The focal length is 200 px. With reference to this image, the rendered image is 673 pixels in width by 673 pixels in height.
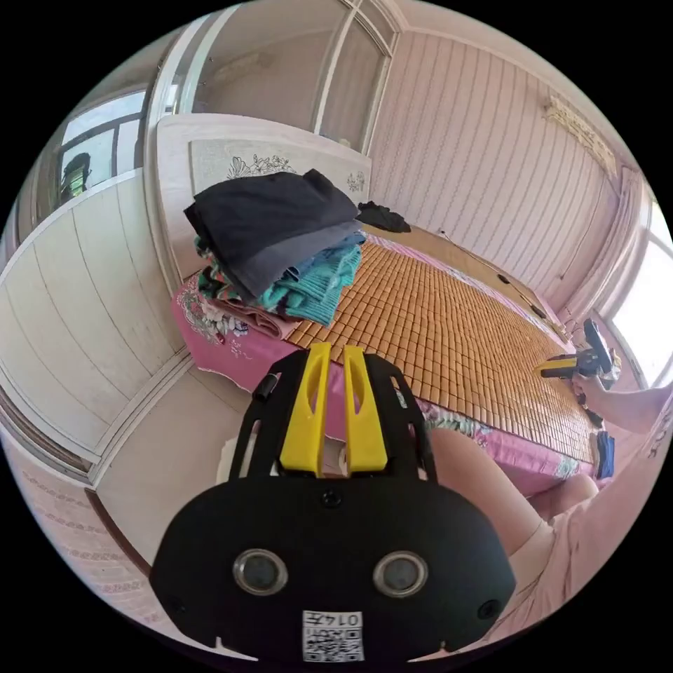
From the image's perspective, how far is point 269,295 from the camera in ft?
1.25

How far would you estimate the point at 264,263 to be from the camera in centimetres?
32.5

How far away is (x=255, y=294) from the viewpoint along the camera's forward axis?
0.34 meters

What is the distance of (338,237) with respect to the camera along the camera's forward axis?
0.42 metres
